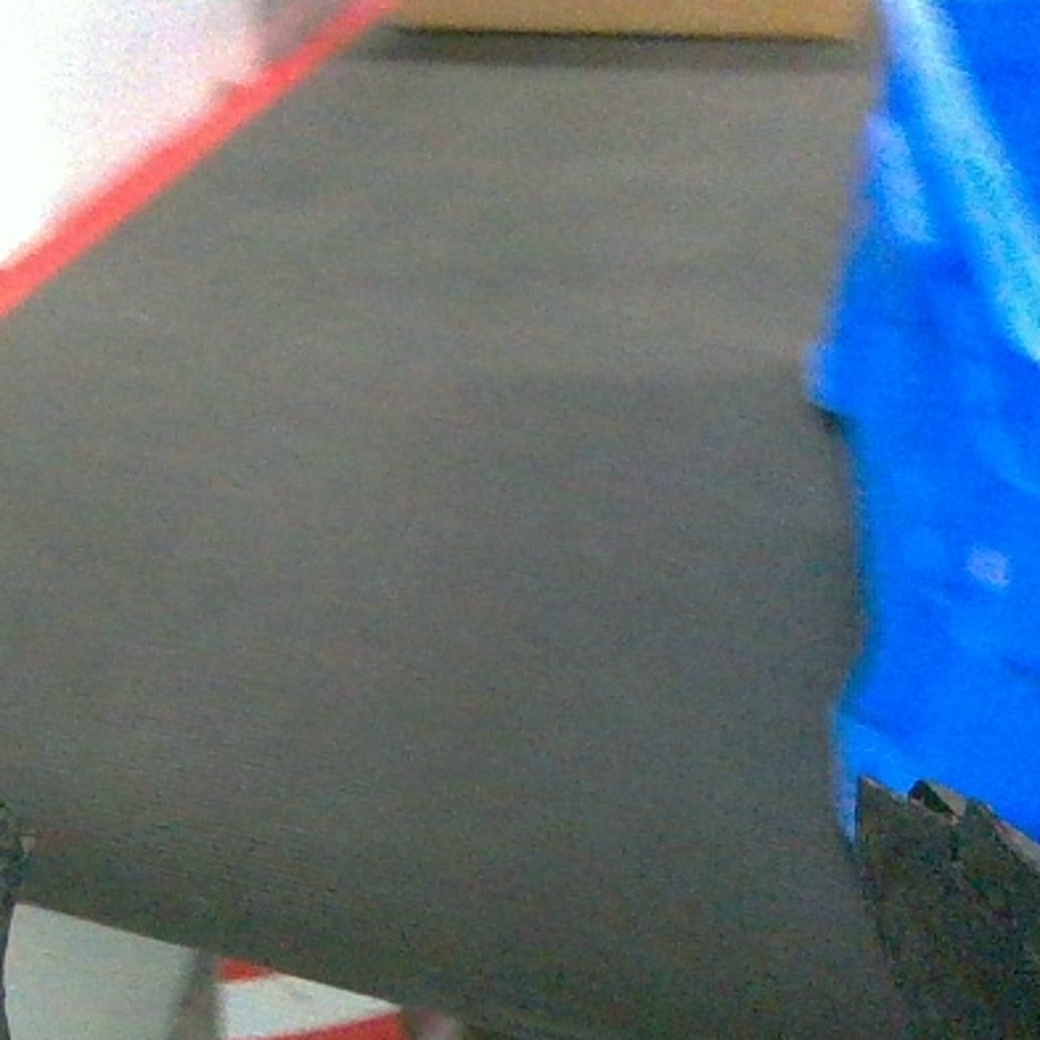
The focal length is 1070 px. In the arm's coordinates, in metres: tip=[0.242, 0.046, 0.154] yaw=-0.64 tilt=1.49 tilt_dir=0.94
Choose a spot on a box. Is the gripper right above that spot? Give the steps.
Box: at (1012, 403)
Where the gripper would land: below the image
Offset right in the image ≈ 0.126 m
Offset up in the image ≈ 0.135 m
Image right, in the arm's axes = (cos(yaw), sin(yaw)) = (cos(-0.64), sin(-0.64)) = (0.802, -0.597)
Image up, in the arm's axes = (-sin(yaw), cos(yaw)) = (0.597, 0.802)
Move = offset right × image right + offset up × image up = 0.126 × (0.802, -0.597) + 0.135 × (0.597, 0.802) = (0.182, 0.033) m
Target = tip + move = (0.242, 0.046) + (0.182, 0.033) = (0.424, 0.079) m
Length of the move = √(0.182² + 0.033²) = 0.185 m
Lined up (within 0.02 m)? 0.185 ≥ 0.02, so no
